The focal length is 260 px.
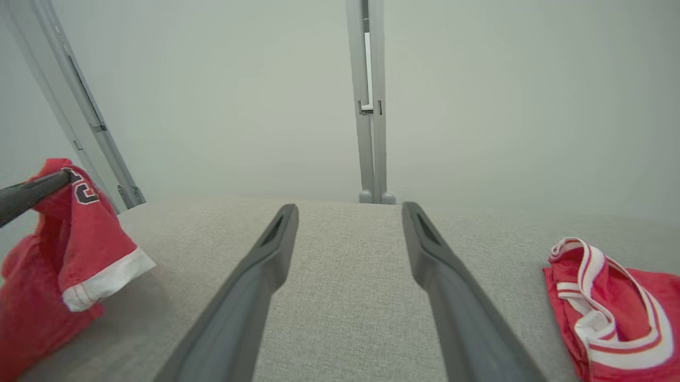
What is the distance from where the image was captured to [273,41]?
667 millimetres

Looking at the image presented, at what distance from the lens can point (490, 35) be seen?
522 millimetres

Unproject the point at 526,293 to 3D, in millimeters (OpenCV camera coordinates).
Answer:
(197, 108, 270)

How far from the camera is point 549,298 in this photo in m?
0.262

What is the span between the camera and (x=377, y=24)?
579mm

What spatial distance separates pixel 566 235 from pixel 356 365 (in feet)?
1.088

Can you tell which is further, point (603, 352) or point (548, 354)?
point (548, 354)

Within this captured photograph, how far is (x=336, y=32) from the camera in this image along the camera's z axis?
61.7 cm

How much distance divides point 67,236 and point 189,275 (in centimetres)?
15.0

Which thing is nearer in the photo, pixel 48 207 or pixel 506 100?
pixel 48 207

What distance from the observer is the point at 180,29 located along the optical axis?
723 mm

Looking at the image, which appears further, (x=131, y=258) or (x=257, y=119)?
(x=257, y=119)

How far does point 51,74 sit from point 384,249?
121.3 centimetres

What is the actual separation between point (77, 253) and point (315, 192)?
66.3 centimetres

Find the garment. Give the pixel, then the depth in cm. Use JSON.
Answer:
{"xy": [80, 234], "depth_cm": 20.2}

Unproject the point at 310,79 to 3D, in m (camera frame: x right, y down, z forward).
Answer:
(-0.075, -0.290, 0.686)

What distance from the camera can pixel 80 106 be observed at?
913 mm

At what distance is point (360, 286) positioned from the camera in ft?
0.984
